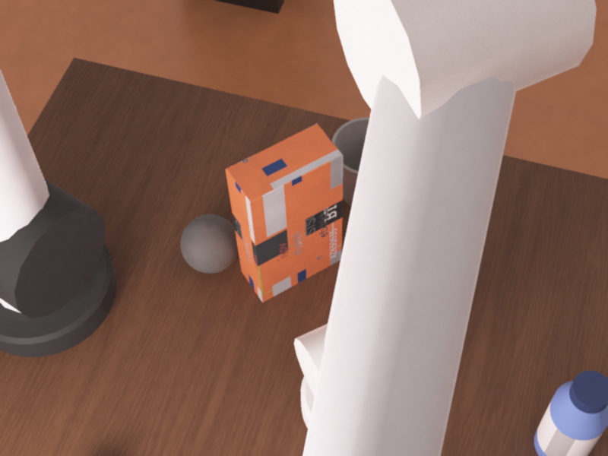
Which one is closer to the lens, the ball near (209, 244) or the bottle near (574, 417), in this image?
The bottle
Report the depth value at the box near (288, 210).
Approximately 80.1 cm
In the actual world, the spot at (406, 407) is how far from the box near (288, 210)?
Approximately 46.6 cm
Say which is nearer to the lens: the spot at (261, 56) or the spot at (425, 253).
The spot at (425, 253)
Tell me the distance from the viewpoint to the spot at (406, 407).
Approximately 34.5 cm
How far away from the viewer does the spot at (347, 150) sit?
Approximately 94.3 cm
